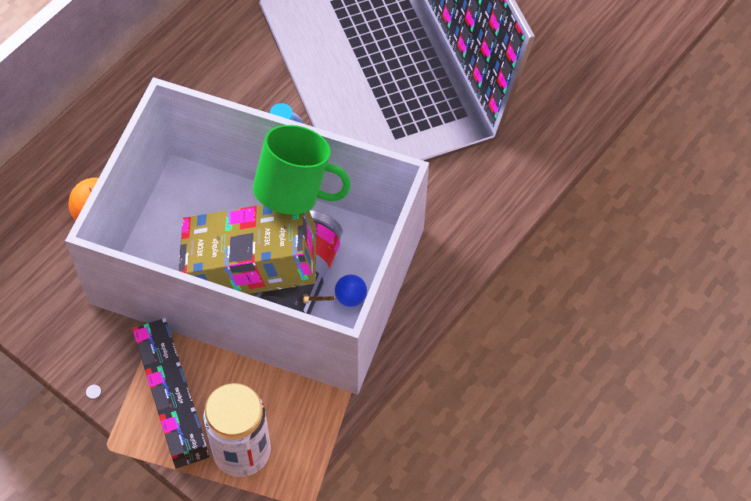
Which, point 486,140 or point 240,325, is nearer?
point 240,325

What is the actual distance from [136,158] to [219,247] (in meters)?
0.178

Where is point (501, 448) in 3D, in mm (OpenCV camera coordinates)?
(224, 350, 2479)

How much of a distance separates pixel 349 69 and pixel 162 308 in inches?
18.83

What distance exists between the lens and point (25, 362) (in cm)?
181.3

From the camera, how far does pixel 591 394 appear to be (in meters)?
2.530

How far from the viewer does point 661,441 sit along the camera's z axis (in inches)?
97.92

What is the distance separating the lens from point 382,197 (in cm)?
186.1

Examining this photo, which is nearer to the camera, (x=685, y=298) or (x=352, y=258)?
(x=352, y=258)

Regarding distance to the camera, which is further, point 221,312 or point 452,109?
point 452,109

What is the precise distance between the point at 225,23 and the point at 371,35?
0.220 meters

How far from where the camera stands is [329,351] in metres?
1.710

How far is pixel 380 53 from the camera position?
204.3 cm

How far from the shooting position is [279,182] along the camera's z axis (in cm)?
172.2

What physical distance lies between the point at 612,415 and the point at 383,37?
0.864 meters

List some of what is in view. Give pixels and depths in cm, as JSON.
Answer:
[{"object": "box", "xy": [170, 393], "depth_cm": 174.7}, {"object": "jar", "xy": [237, 430], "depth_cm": 162.4}]

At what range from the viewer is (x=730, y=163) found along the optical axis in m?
2.771

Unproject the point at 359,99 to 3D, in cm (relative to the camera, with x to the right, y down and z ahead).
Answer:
(-2.3, -21.7, 200.3)
